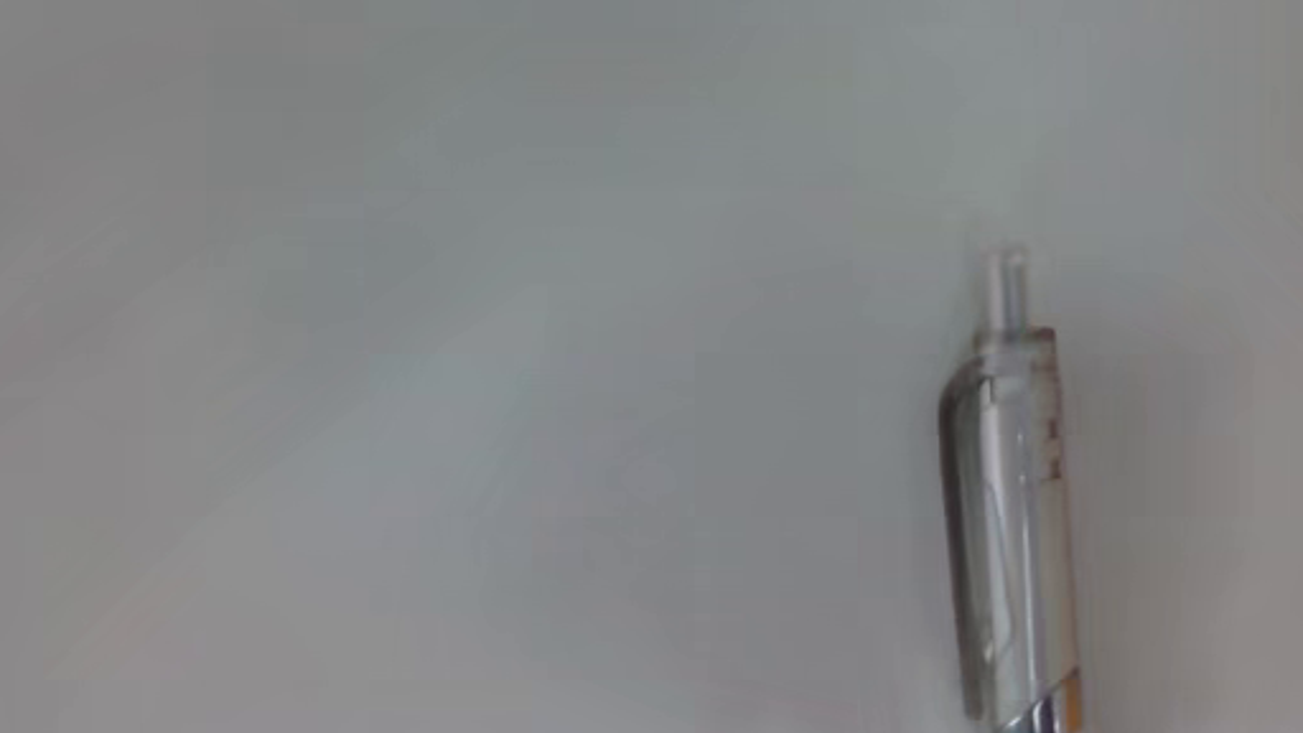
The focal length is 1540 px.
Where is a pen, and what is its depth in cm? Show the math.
Position in the image: (1016, 517)
Endpoints: (945, 510), (1067, 502)
Apparent size = √((1067 − 945)² + (510 − 502)²) = 122 px
Real size ≈ 1.6 cm
Depth = focal length × real size ÷ apparent size = 1540 × 1.6 ÷ 122 = 20.2 cm
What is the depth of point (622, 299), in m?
0.20
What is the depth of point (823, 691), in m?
0.20
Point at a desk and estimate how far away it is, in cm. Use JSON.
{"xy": [520, 250], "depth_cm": 20.6}
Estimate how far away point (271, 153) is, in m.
0.21
